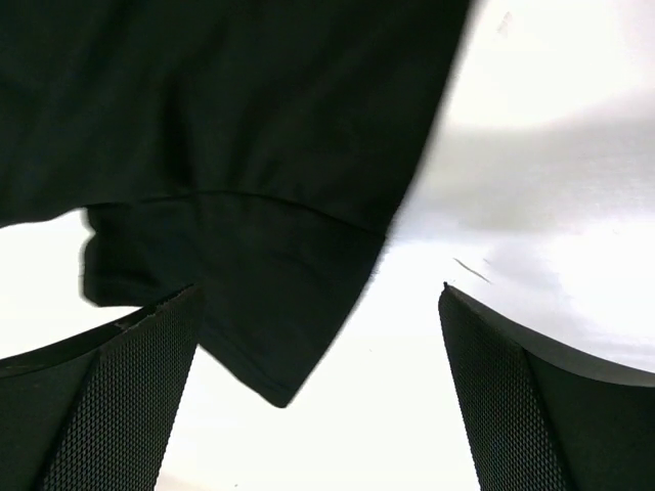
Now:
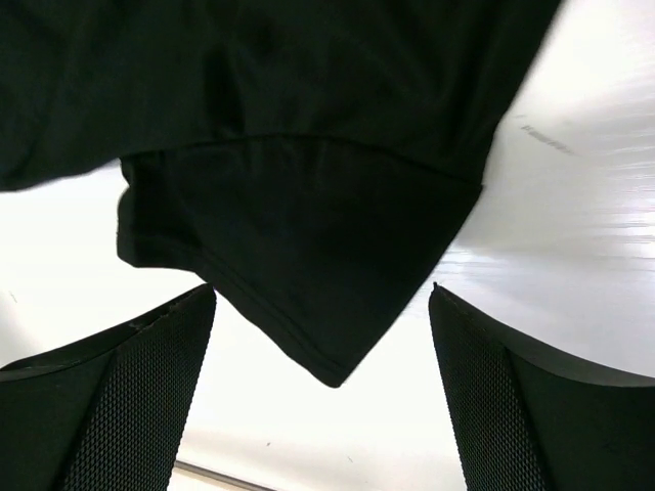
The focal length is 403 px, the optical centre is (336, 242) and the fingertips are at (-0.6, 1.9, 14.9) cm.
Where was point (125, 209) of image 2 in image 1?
[90, 254]
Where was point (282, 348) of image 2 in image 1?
[235, 373]
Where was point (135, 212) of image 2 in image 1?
[99, 257]
